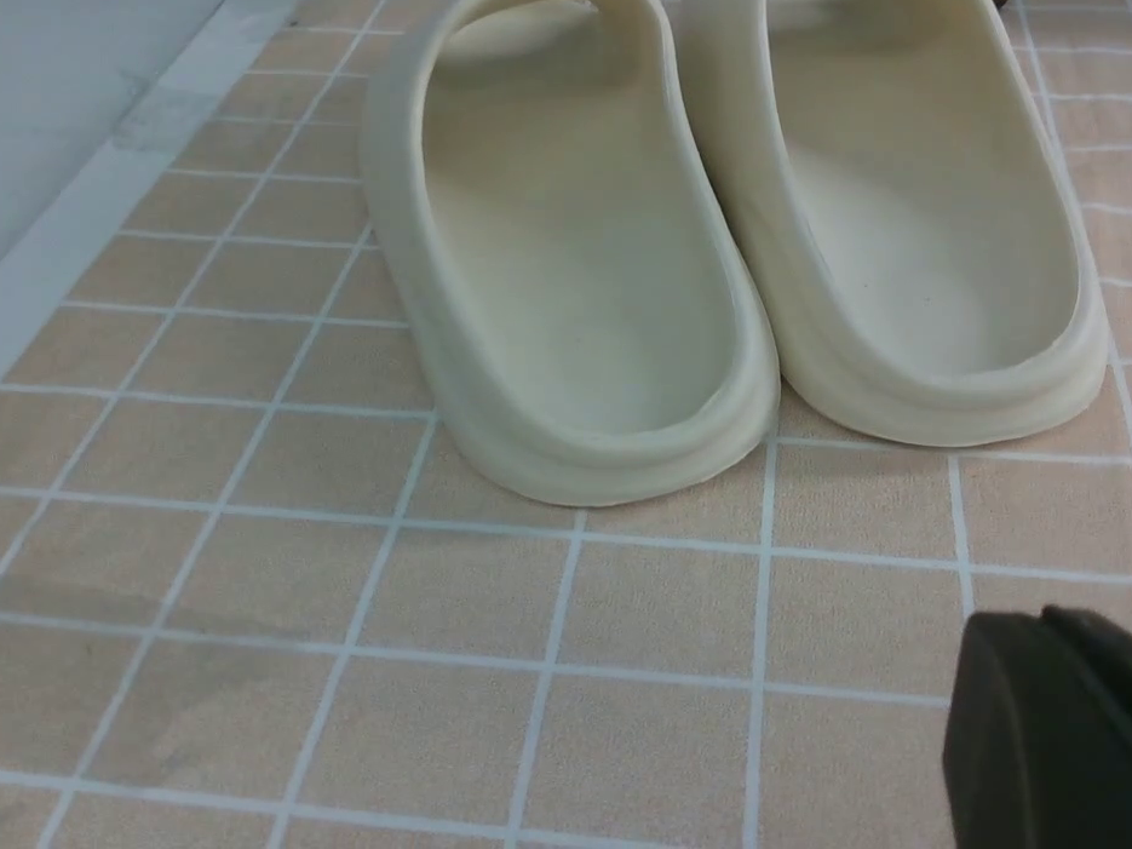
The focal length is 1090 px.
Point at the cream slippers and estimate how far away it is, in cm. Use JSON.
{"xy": [713, 224], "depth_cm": 31.3}
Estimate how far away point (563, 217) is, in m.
0.35
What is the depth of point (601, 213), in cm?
34.9
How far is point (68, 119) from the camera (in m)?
0.48
